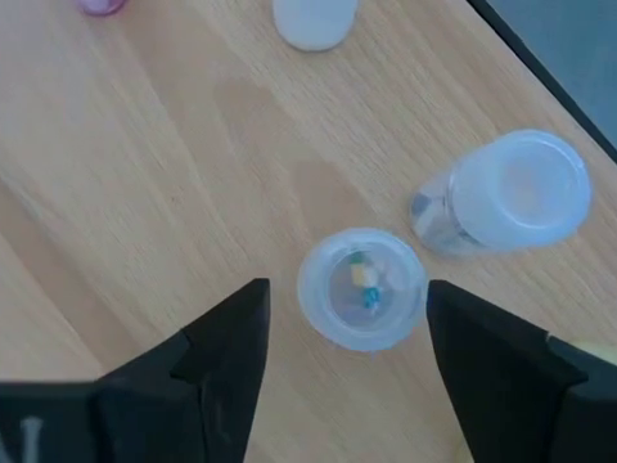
- If a marble started at the small whitish medicine bottle near (x=505, y=203) and rolled straight toward the right edge of the photo, would it cross the photo's centre line?
= no
- A robot computes the horizontal offset from the white bottle near (x=314, y=21) to the small whitish medicine bottle near (x=505, y=203) in image pixels, with x increasing rightward. Is that offset positive or negative?
= positive
